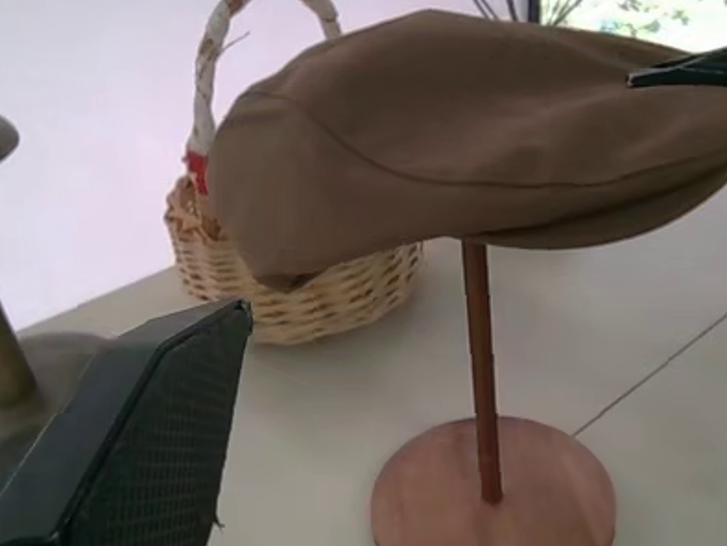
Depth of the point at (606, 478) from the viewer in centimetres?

approximately 40.5 cm

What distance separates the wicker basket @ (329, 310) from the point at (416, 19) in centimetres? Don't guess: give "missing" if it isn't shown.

approximately 29.3 cm

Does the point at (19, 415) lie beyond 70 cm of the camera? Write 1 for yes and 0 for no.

0

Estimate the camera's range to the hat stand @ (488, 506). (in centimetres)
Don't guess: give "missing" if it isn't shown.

approximately 40.0 cm

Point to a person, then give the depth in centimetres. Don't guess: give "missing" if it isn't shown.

missing

